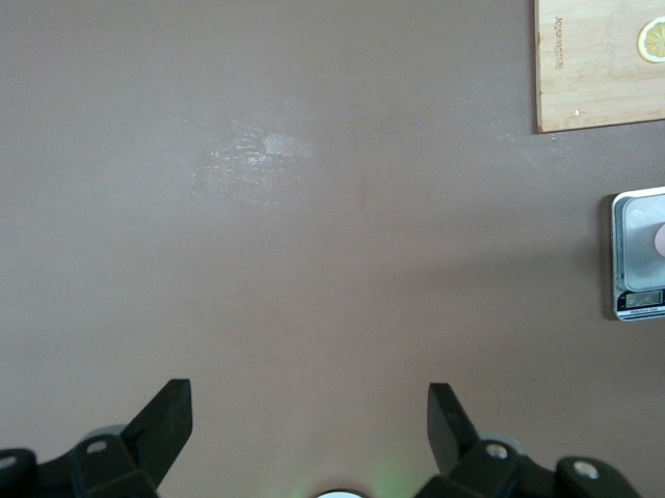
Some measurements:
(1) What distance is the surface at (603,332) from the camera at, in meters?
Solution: The surface at (603,332) sits about 0.654 meters away.
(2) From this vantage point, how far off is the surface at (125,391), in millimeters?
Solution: Roughly 687 millimeters from the viewpoint.
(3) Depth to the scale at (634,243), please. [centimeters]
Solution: Roughly 59.0 centimeters from the viewpoint.
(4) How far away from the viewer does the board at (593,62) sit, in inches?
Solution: Looks like 22.5 inches.
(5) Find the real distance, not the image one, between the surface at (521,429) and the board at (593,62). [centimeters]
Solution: It's about 58.9 centimeters.
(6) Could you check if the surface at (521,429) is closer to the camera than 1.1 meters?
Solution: Yep
